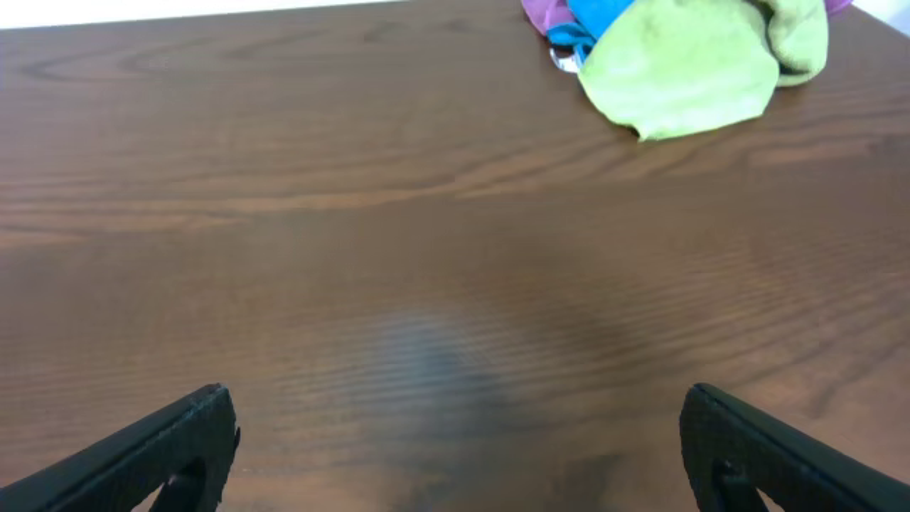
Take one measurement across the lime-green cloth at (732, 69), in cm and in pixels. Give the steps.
Real size ≈ 20.4 cm
Edges: (582, 69), (821, 69)
Size in the image = 821 - 582 = 239 px
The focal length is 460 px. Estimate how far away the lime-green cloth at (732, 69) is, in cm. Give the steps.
Distance = focal length · real size / size in the image = 460 · 20.4 / 239 = 39.3 cm
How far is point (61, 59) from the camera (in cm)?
45.9
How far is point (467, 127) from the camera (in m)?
0.38
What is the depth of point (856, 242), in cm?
29.4
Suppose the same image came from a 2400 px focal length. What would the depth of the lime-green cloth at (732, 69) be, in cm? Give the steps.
Distance = focal length · real size / size in the image = 2400 · 20.4 / 239 = 204.9 cm
